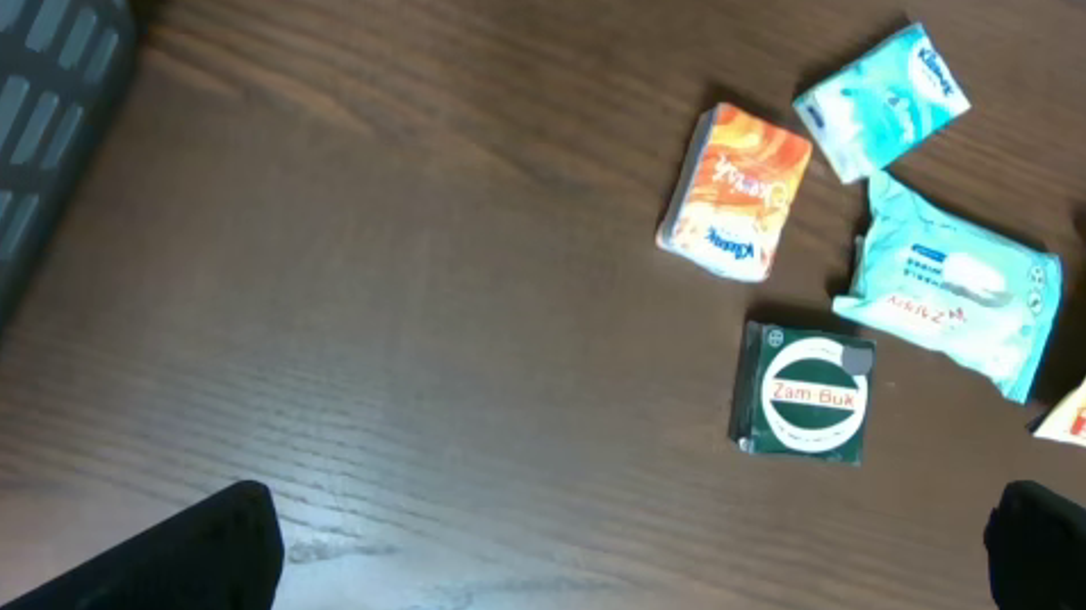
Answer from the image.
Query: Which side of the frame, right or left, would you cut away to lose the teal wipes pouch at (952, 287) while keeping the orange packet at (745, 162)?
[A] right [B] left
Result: A
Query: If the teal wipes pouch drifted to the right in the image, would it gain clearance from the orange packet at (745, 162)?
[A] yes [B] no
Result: A
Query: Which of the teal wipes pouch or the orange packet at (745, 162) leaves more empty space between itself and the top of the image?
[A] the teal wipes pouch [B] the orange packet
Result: A
